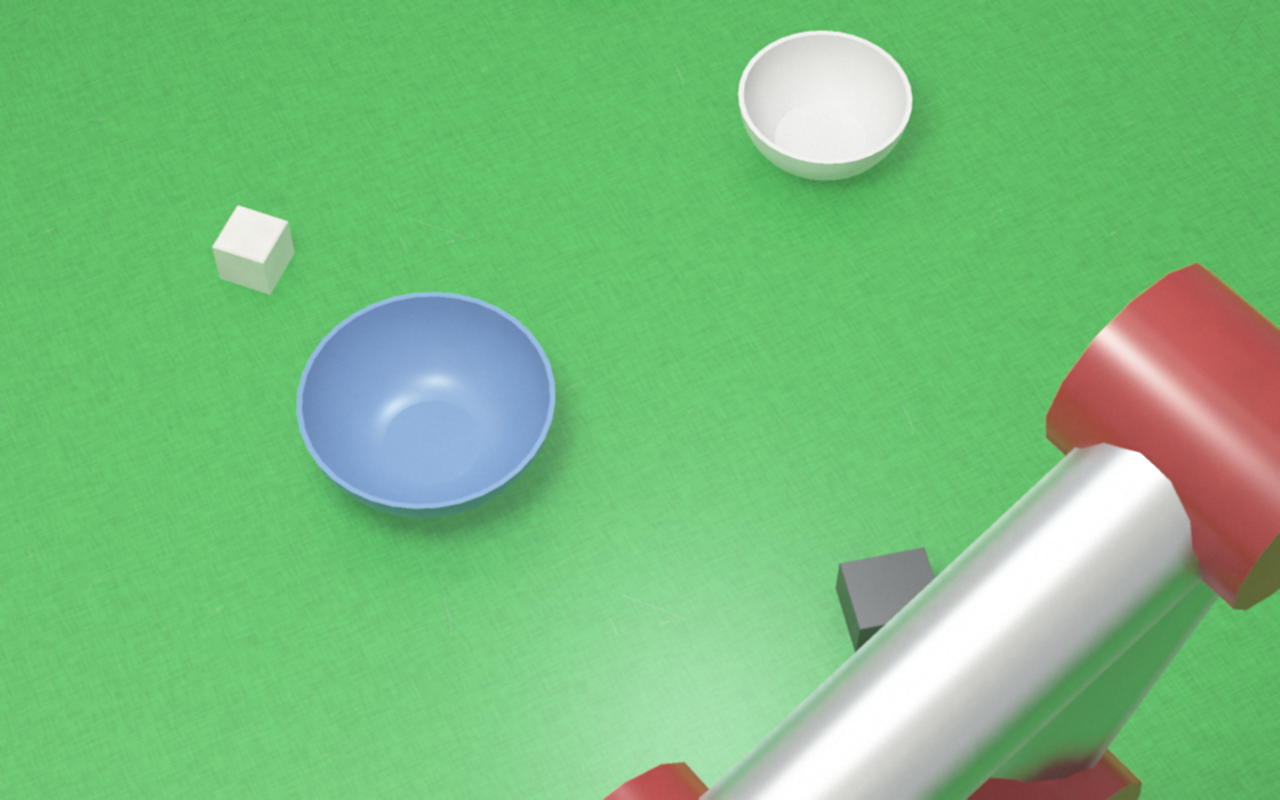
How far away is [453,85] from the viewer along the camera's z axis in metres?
1.516

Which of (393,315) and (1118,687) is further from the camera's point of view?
(393,315)

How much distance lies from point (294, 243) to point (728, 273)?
0.278m

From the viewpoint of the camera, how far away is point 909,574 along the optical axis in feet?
4.198

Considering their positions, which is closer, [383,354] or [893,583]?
[893,583]

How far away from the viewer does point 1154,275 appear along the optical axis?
1432 millimetres

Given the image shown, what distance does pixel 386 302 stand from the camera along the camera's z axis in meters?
1.353

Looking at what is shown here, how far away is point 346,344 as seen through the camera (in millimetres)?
1353

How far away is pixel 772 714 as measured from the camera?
4.151 ft

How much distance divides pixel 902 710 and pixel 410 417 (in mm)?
555

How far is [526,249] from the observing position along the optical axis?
4.730 ft

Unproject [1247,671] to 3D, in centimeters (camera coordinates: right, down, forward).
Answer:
(34.4, 15.4, 128.1)

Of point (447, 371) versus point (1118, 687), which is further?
point (447, 371)

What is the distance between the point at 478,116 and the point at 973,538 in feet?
1.450

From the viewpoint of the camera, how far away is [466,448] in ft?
4.447

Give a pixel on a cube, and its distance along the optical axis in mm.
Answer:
[253,249], 1397 mm

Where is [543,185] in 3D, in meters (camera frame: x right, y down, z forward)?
(-0.063, -0.140, 1.470)

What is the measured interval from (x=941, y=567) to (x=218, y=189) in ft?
1.735
